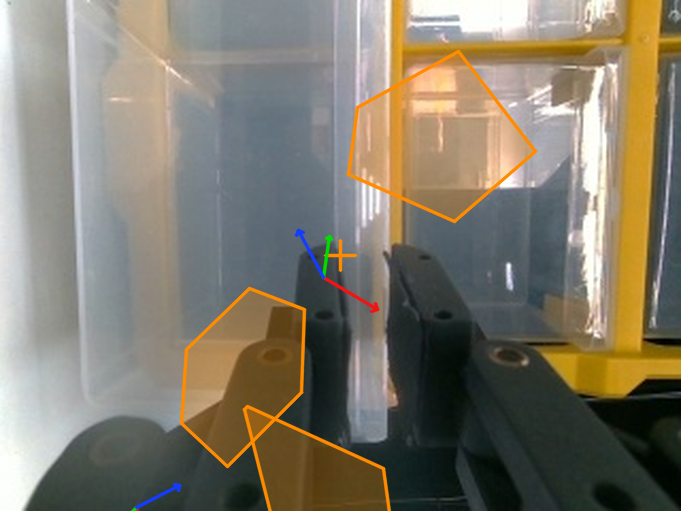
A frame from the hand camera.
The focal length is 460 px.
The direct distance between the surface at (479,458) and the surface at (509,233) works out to 13.0 cm.
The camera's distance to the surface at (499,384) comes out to 6.5 cm.
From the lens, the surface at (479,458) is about 7.0 cm away.
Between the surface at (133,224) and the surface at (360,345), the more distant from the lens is the surface at (133,224).
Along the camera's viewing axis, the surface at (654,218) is 18.9 cm out.
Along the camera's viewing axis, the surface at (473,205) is 18.5 cm out.
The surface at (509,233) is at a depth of 18.5 cm.
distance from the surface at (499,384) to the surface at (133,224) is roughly 14.4 cm
